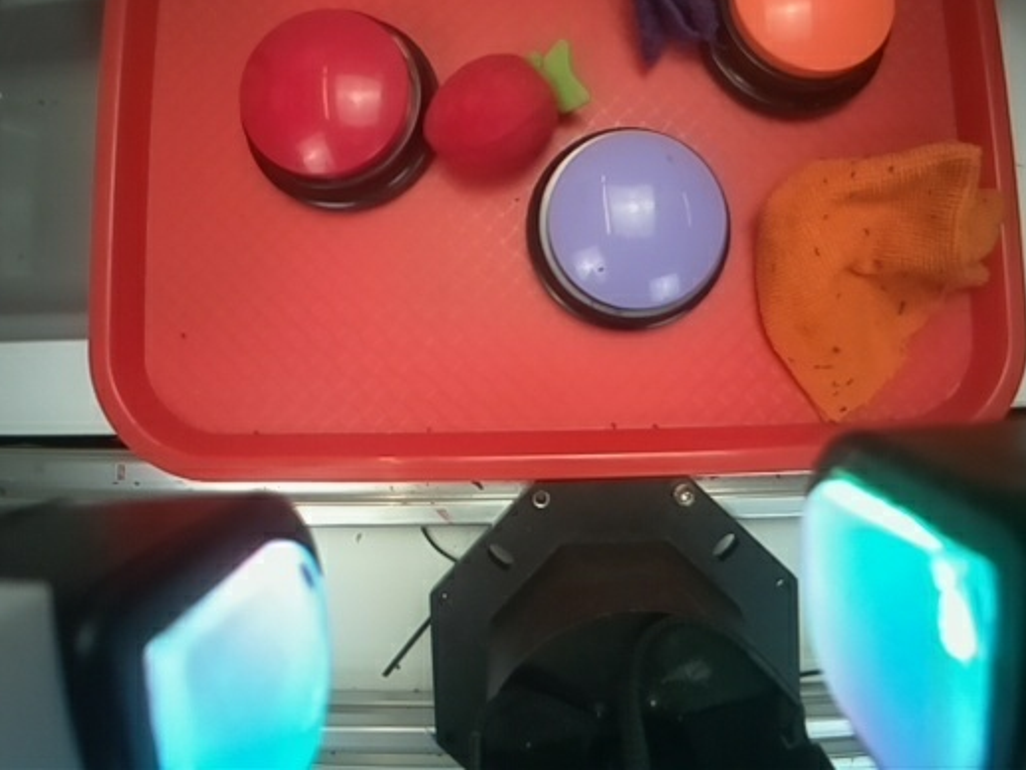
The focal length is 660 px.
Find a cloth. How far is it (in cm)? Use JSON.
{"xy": [864, 239], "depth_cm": 26.5}
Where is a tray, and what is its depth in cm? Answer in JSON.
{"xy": [276, 338], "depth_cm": 30.0}
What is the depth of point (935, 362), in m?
0.31
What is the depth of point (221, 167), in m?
0.30
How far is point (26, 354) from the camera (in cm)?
31.1
